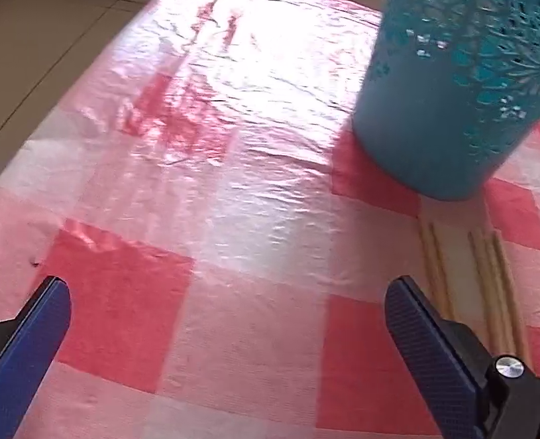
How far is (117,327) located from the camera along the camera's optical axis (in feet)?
0.422

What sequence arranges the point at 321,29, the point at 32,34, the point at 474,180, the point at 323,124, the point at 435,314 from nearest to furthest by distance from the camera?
the point at 435,314
the point at 474,180
the point at 323,124
the point at 321,29
the point at 32,34

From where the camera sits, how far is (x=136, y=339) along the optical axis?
5.06 inches

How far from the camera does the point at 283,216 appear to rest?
0.182 meters

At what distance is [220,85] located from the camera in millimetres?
227

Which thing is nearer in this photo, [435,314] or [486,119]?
[435,314]

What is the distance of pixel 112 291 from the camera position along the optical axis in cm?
13.6

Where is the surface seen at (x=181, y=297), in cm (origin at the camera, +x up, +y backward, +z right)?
(-2.9, -14.4, -3.1)

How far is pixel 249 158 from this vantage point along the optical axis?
198 millimetres

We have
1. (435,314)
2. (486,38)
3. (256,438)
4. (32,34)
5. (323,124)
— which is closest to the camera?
(435,314)

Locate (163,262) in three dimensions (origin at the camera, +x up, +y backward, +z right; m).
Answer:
(-0.017, -0.150, -0.040)

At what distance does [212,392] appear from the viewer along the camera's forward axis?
0.126m

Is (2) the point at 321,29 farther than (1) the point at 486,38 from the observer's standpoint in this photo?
Yes

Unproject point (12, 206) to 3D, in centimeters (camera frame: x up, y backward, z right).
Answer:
(0.3, -13.9, -10.1)

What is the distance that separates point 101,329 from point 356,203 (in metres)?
0.131

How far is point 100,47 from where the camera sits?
3.048 ft

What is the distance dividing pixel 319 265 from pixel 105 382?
0.316 ft

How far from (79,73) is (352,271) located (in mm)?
910

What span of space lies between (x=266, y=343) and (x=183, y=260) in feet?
0.145

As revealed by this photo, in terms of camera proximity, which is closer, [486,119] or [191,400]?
[191,400]

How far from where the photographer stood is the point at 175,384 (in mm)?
123

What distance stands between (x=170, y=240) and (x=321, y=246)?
0.212 feet
